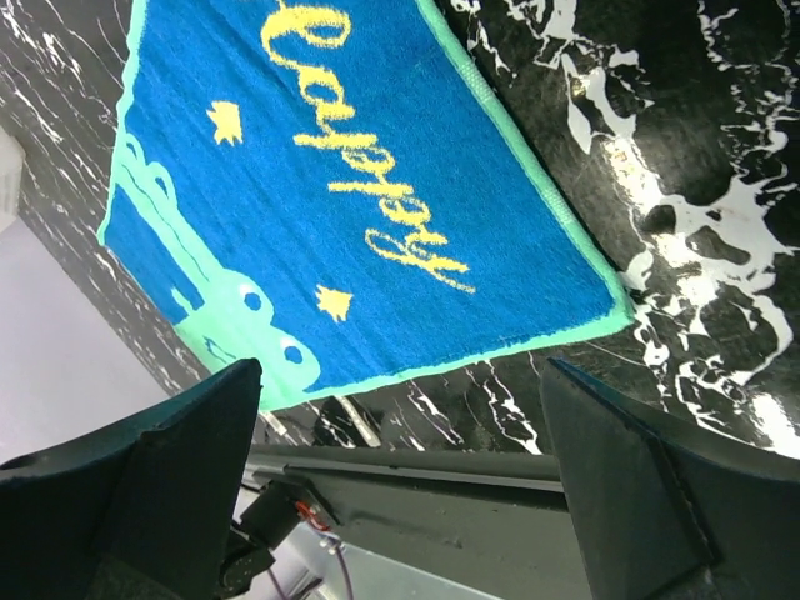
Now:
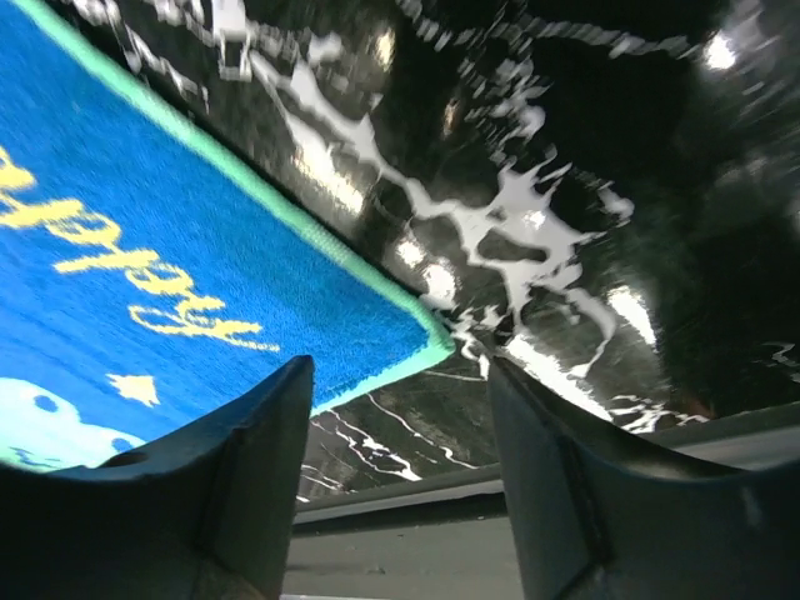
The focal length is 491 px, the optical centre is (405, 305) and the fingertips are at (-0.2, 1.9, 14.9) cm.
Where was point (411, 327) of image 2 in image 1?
[600, 295]
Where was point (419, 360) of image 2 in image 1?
[595, 328]
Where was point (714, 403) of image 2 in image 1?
out of view
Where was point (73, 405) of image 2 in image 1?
[273, 307]
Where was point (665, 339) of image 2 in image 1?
out of view
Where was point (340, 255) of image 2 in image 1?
[565, 218]
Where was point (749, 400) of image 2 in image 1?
out of view
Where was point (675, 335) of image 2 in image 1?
out of view
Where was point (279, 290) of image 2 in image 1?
[499, 239]
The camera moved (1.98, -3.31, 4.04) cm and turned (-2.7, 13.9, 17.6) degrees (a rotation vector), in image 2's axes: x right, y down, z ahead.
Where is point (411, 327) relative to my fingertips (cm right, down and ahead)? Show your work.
In image 1: (600, 295)
Lens distortion: small
With the camera's turn undone = (600, 295) rotated by (2.7, -13.9, -17.6) degrees = (460, 236)
Shift in y = 236 - 327 = -91 px
Pixels from centre = 236 - 305 = -69 px
Depth = (focal length × move down - pixels from centre × move ahead) / shift = (491 × (-3.31) - (-69) × 4.04) / (-91) = (-1625.21 - (-278.76)) / (-91) = -1346.45 / (-91) = 14.8 cm
Right of the camera = (x - centre x) × depth / focal length = (411 - 405) × 14.8 / 491 = 0.2 cm
Down from the camera = (y - centre y) × depth / focal length = (327 - 305) × 14.8 / 491 = 0.7 cm
Offset = (right, down, depth) - fingertips = (0.2, 0.7, 14.8) - (-0.2, 1.9, 14.9) = (0.4, -1.2, -0.1) cm
Between the fingers? maybe
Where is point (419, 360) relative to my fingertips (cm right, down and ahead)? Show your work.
In image 1: (595, 328)
Lens distortion: small
With the camera's turn undone = (595, 328) rotated by (2.7, -13.9, -17.6) degrees = (464, 267)
Shift in y = 267 - 360 = -93 px
Pixels from centre = 267 - 305 = -38 px
Depth = (focal length × move down - pixels from centre × move ahead) / shift = (491 × (-3.31) - (-38) × 4.04) / (-93) = (-1625.21 - (-153.52)) / (-93) = -1471.69 / (-93) = 15.8 cm
Right of the camera = (x - centre x) × depth / focal length = (419 - 405) × 15.8 / 491 = 0.5 cm
Down from the camera = (y - centre y) × depth / focal length = (360 - 305) × 15.8 / 491 = 1.8 cm
Offset = (right, down, depth) - fingertips = (0.5, 1.8, 15.8) - (-0.2, 1.9, 14.9) = (0.7, -0.1, 0.9) cm
Between the fingers? maybe
